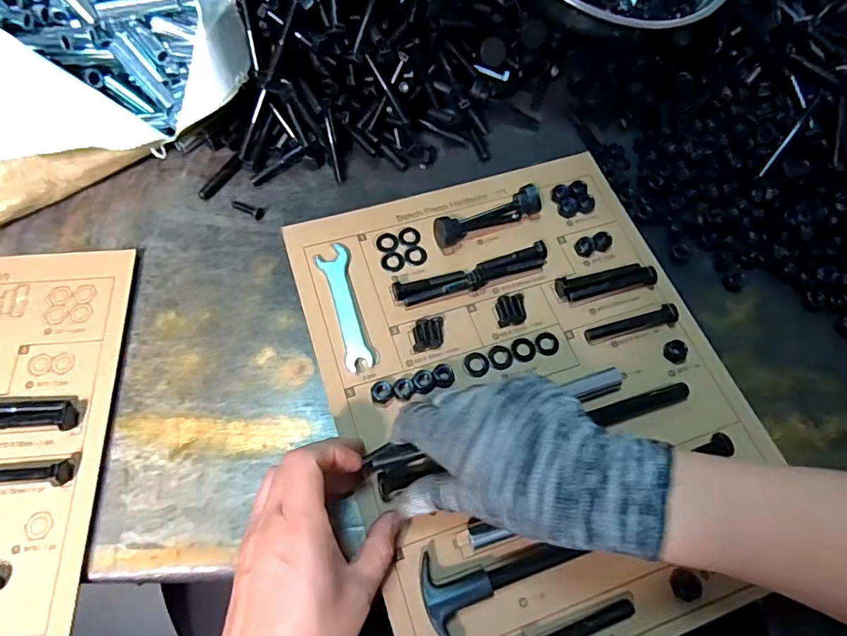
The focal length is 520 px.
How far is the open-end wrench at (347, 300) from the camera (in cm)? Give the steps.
Opposite edges: (332, 244), (369, 367)
Real size across the view ≈ 10.4 cm
Size in pixels = sqrt((369 - 332)^2 + (367 - 244)^2) = 128 px
Distance = focal length * real size / size in pixels = 520 * 10.4 / 128 = 42.2 cm
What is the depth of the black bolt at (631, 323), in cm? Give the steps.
Opposite edges: (584, 333), (678, 312)
Real size across the view ≈ 7.7 cm
Size in pixels = sqrt((678 - 584)^2 + (333 - 312)^2) = 96 px
Distance = focal length * real size / size in pixels = 520 * 7.7 / 96 = 41.7 cm
